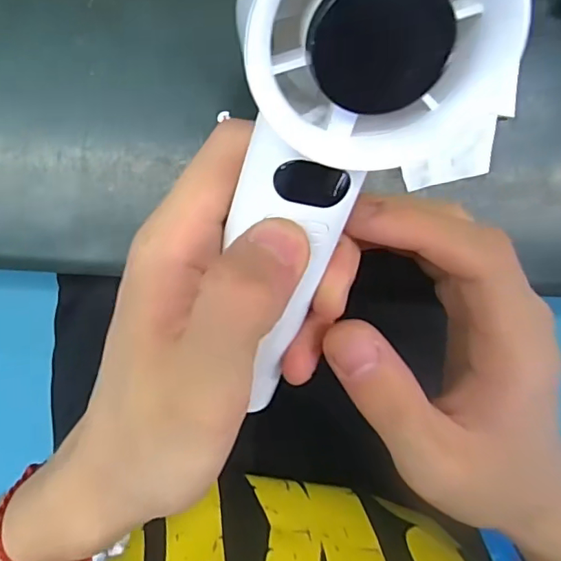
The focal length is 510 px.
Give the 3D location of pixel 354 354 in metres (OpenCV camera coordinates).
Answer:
(0.021, 0.020, 0.171)

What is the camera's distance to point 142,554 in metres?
0.259

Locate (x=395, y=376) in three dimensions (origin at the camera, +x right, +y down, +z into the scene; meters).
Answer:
(0.033, 0.026, 0.173)

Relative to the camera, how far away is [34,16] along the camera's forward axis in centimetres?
19.1

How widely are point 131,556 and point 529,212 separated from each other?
0.238 meters

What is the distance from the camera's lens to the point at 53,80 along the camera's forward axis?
0.643ft

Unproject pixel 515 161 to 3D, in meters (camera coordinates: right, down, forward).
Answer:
(0.100, -0.055, 0.234)

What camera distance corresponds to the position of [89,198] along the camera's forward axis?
20.4cm

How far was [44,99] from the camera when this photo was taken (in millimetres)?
197

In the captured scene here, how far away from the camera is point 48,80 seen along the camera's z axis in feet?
0.641

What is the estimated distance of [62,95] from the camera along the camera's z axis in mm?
198

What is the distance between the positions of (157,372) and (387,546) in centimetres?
20.9

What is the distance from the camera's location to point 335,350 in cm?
17.2

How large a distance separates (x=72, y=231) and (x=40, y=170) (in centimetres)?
3.0

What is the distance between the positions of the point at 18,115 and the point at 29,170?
0.025 metres

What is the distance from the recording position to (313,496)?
0.315 metres
